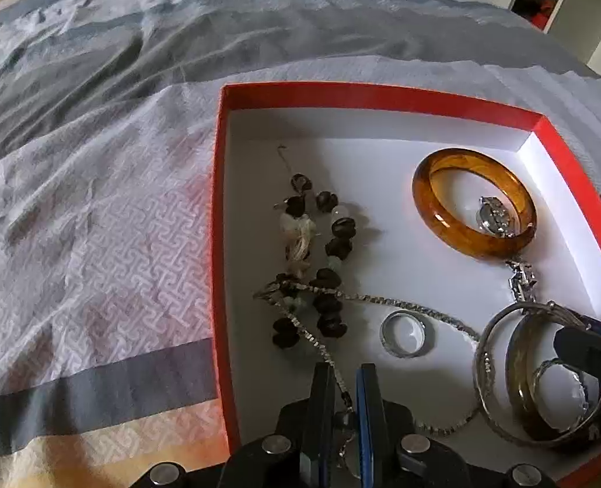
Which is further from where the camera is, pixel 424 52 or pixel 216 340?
pixel 424 52

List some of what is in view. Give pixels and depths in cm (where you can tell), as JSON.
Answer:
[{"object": "red box", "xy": [594, 211], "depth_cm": 15.9}, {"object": "amber bangle", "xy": [474, 211]}, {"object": "striped bedspread", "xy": [45, 147]}, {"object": "silver chain", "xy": [395, 304]}]

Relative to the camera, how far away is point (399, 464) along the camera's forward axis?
6.5cm

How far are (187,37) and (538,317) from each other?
35.2cm

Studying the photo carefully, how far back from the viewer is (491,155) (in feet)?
0.70

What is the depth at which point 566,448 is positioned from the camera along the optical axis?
4.36 inches

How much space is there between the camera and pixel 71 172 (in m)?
0.18

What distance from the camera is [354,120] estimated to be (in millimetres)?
195

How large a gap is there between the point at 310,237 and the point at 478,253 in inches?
3.24

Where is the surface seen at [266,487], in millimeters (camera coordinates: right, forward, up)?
(-8, 59, -47)

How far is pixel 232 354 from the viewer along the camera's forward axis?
130 mm

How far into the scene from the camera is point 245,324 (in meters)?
0.14

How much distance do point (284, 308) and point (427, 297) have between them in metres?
0.07

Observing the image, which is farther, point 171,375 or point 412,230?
point 412,230

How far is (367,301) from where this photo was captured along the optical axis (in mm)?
150

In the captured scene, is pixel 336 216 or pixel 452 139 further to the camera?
pixel 452 139

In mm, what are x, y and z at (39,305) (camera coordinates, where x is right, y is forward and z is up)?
(-121, 132, -24)

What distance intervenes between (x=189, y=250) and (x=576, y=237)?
0.22m
